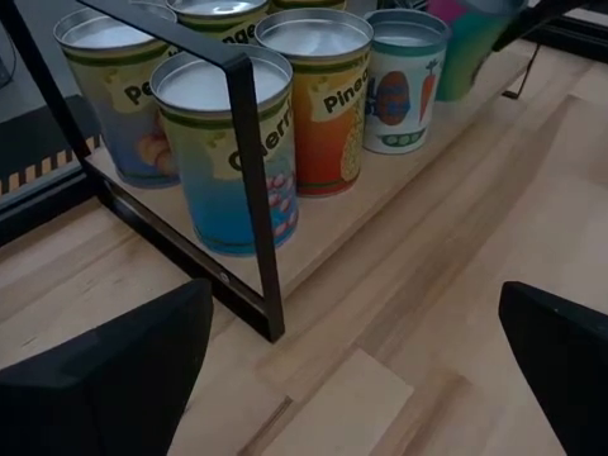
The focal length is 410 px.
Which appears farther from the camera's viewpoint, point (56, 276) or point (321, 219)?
point (56, 276)

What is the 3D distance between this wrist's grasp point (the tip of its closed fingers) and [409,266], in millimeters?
196

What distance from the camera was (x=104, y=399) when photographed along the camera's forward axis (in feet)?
0.210

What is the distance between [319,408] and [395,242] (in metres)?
0.136

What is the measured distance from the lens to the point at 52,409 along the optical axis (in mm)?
54

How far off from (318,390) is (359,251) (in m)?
0.108

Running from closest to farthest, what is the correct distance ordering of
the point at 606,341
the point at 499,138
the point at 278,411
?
the point at 606,341
the point at 278,411
the point at 499,138

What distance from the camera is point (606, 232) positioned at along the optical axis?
31.3 centimetres

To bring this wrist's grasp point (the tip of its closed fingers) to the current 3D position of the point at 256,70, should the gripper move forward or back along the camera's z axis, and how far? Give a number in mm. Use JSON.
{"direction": "forward", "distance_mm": 99}

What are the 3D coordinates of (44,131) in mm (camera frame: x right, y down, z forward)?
(-1172, -440, 1918)

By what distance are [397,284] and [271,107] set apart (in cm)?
15.8

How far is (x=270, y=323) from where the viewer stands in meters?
0.241

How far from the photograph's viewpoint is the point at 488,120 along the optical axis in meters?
0.420

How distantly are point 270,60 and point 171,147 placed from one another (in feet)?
0.220

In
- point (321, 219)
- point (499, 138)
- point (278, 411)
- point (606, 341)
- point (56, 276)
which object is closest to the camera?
point (606, 341)

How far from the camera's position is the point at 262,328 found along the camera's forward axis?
0.260 metres

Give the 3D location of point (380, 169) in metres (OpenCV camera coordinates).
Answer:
(0.057, -0.044, 0.302)

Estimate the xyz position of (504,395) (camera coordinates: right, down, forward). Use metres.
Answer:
(0.117, 0.098, 0.230)

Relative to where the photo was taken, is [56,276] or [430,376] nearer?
[430,376]

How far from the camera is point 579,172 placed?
0.362 meters

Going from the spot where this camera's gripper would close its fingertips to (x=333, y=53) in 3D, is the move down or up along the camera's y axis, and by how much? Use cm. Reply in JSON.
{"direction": "up", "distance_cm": 10.9}

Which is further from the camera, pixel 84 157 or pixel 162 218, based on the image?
pixel 84 157

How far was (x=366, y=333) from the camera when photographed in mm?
260

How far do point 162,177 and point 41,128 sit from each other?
2.030m

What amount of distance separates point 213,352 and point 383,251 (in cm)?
13.9

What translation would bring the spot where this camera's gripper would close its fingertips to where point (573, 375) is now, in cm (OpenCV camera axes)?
(3.7, 0.9, -3.1)

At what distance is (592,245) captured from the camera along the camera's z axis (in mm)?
305
